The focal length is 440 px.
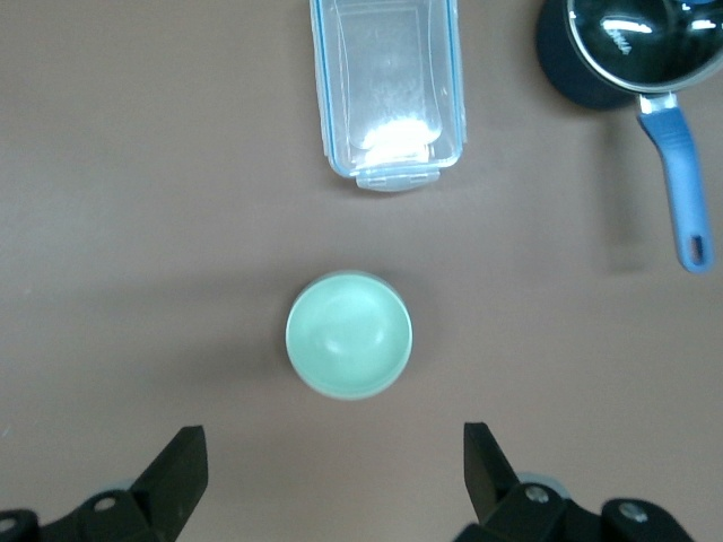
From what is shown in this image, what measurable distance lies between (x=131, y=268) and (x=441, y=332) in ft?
1.19

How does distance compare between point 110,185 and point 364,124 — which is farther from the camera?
point 110,185

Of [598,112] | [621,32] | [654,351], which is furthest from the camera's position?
[654,351]

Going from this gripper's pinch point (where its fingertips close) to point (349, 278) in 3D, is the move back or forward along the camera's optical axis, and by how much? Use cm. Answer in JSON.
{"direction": "forward", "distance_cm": 32.1}

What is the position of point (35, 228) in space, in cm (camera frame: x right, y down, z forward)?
(-37.3, -5.0, 49.1)

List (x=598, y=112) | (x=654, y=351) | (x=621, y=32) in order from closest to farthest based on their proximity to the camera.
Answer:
1. (x=621, y=32)
2. (x=598, y=112)
3. (x=654, y=351)

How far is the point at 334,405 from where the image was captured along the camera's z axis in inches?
20.43

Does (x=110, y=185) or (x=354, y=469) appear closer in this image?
(x=110, y=185)

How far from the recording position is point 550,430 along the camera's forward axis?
52.4 centimetres

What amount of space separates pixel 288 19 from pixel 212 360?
392mm

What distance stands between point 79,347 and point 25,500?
0.20 metres

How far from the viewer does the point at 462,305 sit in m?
0.51

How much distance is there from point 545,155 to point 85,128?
1.685 feet

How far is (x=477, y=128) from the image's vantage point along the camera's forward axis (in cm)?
48.6

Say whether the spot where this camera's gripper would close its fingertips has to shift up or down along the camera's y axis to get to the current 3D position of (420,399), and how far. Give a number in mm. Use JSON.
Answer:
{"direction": "down", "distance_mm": 91}

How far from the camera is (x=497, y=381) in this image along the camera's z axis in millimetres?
517

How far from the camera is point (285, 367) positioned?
51.3cm

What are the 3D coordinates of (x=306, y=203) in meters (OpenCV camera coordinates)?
(-0.065, -0.078, 0.494)

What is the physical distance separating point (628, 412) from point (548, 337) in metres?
0.14

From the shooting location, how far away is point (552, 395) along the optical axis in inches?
20.46

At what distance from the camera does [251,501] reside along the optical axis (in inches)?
20.83

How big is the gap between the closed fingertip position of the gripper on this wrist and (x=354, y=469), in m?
0.40

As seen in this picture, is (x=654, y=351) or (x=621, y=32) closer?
(x=621, y=32)

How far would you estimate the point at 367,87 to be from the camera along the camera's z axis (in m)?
0.42

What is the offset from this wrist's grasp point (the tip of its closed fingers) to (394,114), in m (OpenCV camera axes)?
(0.041, -0.214, 0.262)

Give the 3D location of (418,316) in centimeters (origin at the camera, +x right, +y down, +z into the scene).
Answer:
(6.3, 5.1, 50.9)
